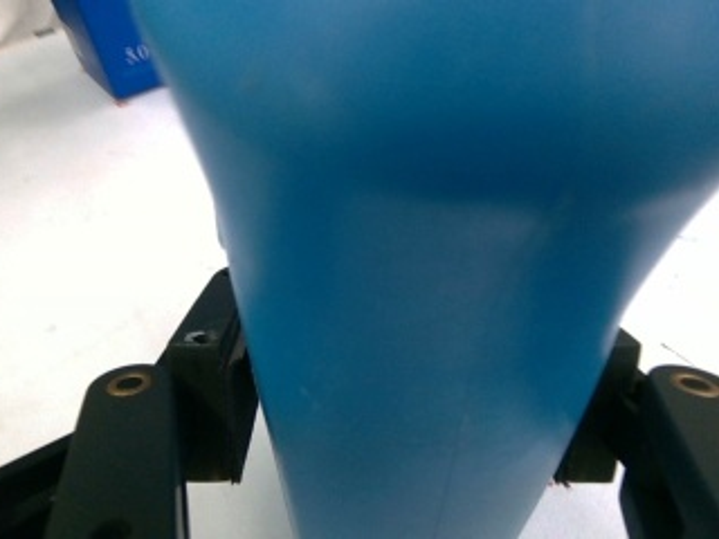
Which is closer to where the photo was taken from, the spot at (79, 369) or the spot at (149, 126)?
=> spot at (79, 369)
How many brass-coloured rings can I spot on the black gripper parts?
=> There are two brass-coloured rings, one on each side.
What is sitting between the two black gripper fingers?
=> A smooth blue object
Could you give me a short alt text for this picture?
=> Close-up of a robot gripper's black jaws around a smooth blue object above a white surface.
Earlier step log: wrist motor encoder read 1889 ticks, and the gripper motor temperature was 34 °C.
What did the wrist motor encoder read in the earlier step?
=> The wrist motor encoder read 1889 ticks.
